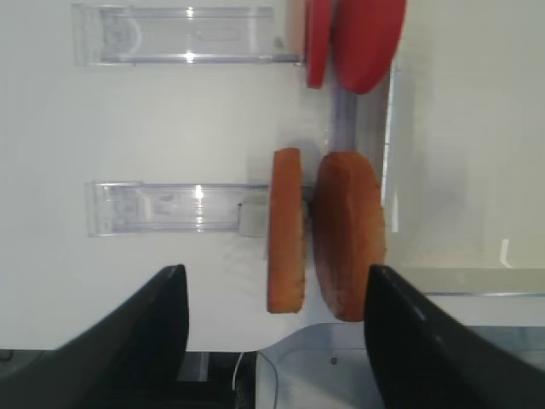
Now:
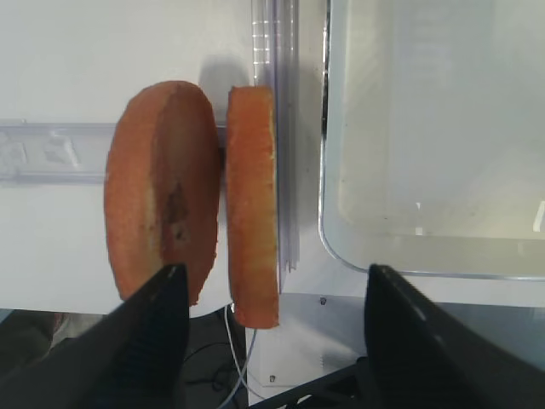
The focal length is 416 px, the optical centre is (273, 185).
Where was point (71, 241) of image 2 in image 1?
hidden
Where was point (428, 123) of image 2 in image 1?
[451, 184]
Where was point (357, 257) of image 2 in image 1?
hidden
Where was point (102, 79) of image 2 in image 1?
[211, 151]
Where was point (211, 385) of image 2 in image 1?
out of view
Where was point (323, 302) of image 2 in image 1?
[334, 362]
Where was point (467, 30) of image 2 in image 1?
[474, 120]
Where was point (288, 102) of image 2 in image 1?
hidden
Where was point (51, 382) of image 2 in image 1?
on the gripper
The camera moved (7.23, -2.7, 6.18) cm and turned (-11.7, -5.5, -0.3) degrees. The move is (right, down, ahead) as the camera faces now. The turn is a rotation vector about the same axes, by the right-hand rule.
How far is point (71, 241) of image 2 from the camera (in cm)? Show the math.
Same point in image 1: hidden, so can't triangulate
Depth ≈ 25.5 cm
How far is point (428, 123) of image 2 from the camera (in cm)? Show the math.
Same point in image 1: (451, 184)
Lens distortion: small
Without the rotation = (451, 184) rotated by (11.7, 5.5, 0.3) degrees = (505, 97)
Disparity in x = 505 − 428 = 77 px
Pixels from centre = 505 − 273 = 232 px
Depth = (focal length × move right − pixels from centre × move ahead) ÷ disparity = (416 × 7.23 − 232 × 6.18) ÷ 77 = (3007.68 − 1433.76) ÷ 77 = 1573.92 ÷ 77 = 20.4 cm
